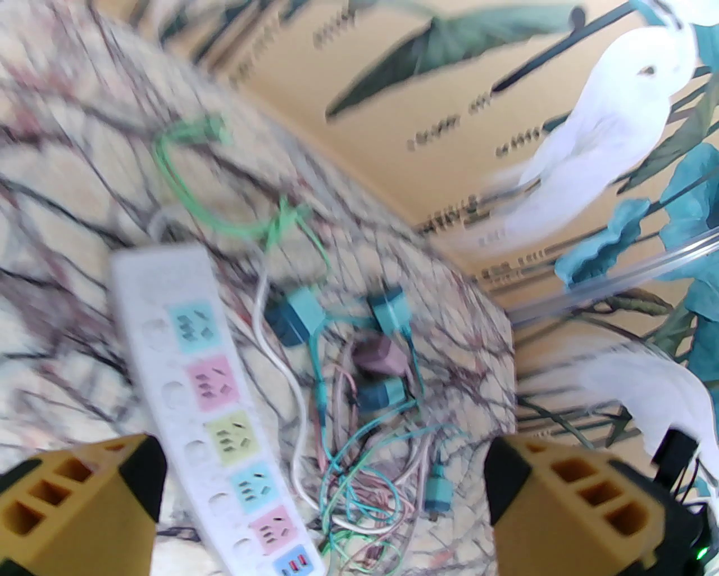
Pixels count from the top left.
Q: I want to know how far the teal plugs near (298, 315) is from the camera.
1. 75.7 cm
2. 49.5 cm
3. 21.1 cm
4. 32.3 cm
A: 4
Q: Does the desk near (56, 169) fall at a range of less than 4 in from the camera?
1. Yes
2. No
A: 2
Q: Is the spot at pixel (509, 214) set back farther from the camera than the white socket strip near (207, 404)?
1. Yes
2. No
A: 1
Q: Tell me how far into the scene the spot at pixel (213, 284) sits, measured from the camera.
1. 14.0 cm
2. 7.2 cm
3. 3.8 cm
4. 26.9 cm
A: 4
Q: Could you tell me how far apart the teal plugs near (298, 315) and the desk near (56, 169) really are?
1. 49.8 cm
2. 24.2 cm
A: 2
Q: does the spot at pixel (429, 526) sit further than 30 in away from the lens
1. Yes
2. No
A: 2
